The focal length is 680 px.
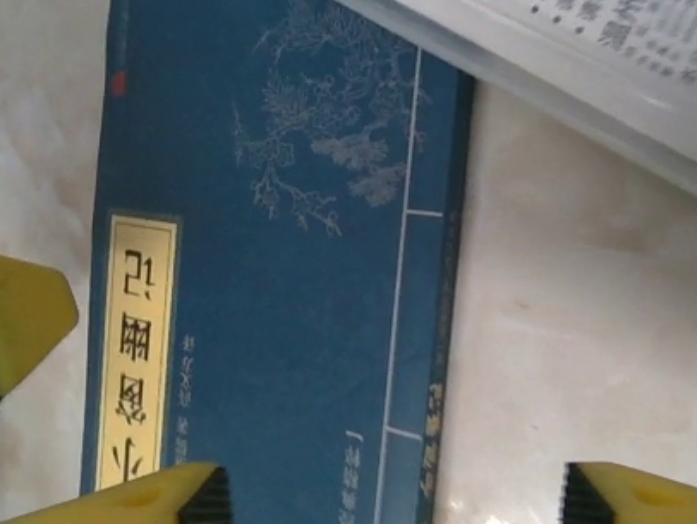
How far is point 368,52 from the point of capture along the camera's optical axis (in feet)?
0.502

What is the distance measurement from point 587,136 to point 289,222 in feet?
0.246

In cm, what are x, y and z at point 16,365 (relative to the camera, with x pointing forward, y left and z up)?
(15.3, 7.3, -2.3)

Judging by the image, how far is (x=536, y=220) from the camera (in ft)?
0.455

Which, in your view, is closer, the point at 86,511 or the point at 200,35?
the point at 86,511

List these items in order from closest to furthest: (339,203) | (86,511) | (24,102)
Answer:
(86,511)
(339,203)
(24,102)

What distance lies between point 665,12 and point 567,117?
0.029 meters

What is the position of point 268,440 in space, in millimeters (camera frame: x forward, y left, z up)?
(177, 20, -46)

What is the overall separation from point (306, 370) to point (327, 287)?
2.2 cm

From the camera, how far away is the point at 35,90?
0.266 metres

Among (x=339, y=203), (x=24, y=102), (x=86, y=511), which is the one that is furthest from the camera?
(x=24, y=102)

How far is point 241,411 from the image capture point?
182 millimetres

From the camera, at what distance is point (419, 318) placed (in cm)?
14.8

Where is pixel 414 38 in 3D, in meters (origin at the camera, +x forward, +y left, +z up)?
(0.146, -0.015, 0.049)

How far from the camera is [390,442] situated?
6.08 inches

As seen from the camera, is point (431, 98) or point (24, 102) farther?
point (24, 102)

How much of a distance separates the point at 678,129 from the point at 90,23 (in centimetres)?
20.6

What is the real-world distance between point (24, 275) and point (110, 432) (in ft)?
0.241

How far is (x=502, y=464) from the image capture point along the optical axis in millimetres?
145

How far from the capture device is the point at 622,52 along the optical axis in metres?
0.116

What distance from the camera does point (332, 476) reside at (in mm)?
165

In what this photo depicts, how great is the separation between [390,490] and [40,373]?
170 mm

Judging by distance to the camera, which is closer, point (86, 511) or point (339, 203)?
point (86, 511)
